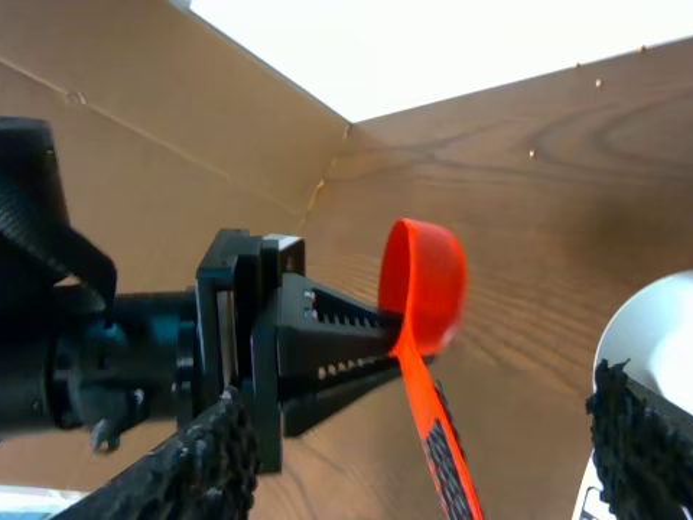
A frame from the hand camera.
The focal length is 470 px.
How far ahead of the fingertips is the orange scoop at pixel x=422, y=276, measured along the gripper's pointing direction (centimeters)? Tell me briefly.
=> The orange scoop at pixel x=422, y=276: 9.4 cm.
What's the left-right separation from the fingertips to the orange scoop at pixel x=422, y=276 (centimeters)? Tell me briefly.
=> It comes to 0.6 cm right.
